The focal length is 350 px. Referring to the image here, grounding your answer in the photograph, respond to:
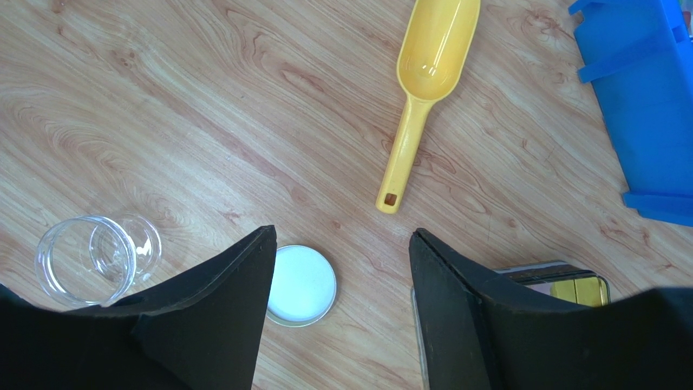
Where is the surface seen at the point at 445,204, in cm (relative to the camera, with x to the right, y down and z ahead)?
(10.8, 1.1, 36.4)

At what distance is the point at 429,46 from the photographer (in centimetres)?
33.4

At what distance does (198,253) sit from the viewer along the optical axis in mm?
368

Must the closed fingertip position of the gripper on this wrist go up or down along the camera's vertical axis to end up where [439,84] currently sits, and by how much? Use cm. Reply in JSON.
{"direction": "up", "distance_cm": 12.1}

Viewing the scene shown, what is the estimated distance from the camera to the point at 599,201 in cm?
36.2

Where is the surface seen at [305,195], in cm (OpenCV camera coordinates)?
(-3.8, 0.2, 36.5)

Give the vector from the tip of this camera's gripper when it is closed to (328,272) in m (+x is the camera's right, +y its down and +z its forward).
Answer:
(-0.014, 0.064, 0.215)

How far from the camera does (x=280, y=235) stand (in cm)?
36.7

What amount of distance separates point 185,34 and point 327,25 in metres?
0.147

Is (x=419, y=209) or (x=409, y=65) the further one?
(x=419, y=209)

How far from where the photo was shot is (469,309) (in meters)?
0.077

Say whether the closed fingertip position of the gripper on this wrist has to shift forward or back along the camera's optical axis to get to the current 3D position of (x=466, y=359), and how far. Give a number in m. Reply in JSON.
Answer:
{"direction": "back", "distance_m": 0.070}

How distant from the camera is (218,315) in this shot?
3.25 inches

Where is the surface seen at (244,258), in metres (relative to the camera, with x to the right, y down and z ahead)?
(-0.029, 0.019, 0.104)

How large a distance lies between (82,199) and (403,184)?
0.336 metres

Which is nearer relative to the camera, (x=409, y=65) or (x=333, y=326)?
(x=409, y=65)

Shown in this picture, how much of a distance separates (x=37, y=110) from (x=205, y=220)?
0.211 metres

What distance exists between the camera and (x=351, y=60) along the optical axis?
1.178 feet

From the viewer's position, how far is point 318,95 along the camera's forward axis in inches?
14.20

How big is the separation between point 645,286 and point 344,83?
382 mm

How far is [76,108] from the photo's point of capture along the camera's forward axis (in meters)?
0.363

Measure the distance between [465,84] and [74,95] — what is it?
408 millimetres

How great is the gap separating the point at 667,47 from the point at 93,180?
52.0 cm

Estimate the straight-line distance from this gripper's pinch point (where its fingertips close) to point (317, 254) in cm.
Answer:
22.1
